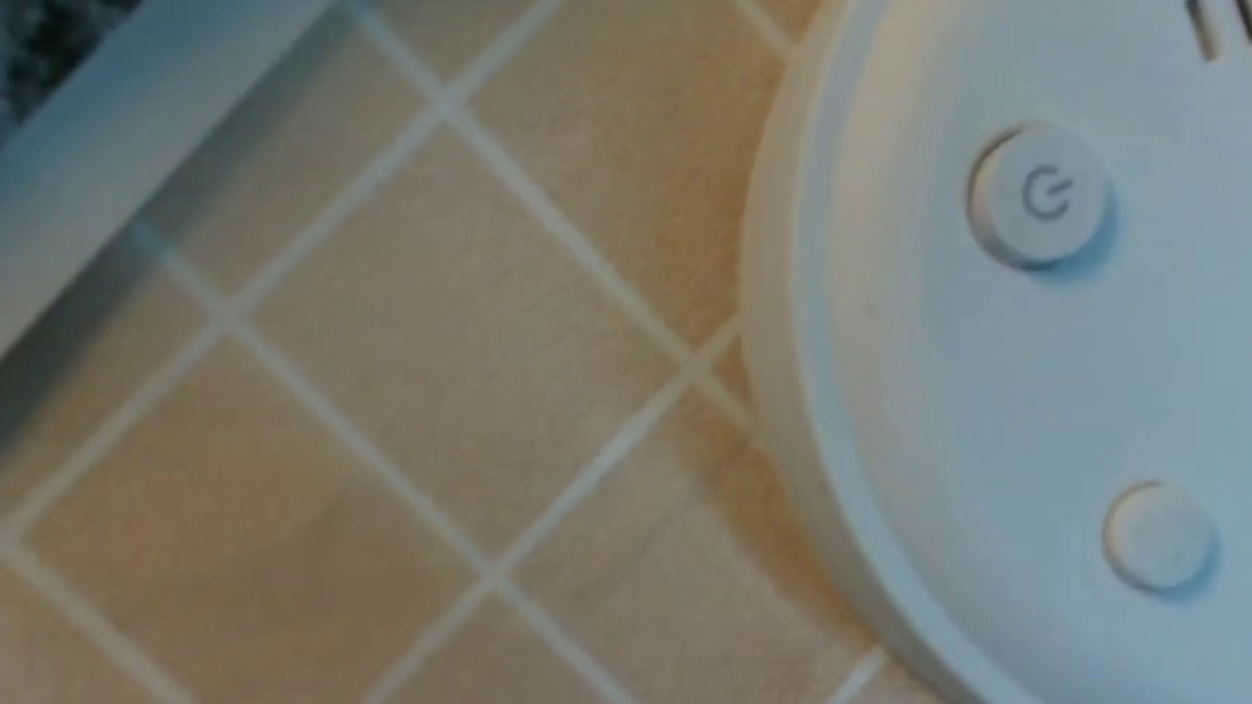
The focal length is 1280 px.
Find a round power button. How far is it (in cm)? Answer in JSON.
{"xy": [1039, 205], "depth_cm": 14.7}
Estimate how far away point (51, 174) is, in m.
0.157
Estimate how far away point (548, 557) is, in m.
0.172
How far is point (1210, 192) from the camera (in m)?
0.153
